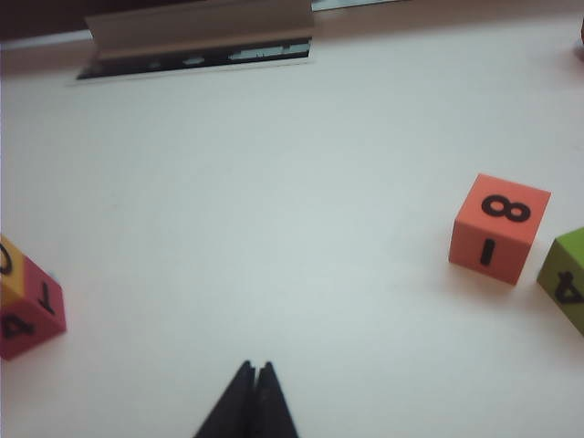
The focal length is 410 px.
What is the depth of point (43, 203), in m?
0.468
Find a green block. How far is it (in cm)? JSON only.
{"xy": [560, 277], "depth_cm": 27.8}
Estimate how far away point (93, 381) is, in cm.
31.7
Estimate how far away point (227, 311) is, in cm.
33.6
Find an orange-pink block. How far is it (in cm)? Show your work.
Location: (499, 216)
Endpoints: (478, 271), (512, 182)
Apparent span = sqrt((512 - 478)**2 + (271 - 182)**2) = 95 px
True span ~ 7.0 cm
Distance = focal length * true span / apparent span = 410 * 7.0 / 95 = 30.2 cm
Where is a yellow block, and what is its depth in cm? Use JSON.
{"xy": [13, 259], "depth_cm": 32.7}
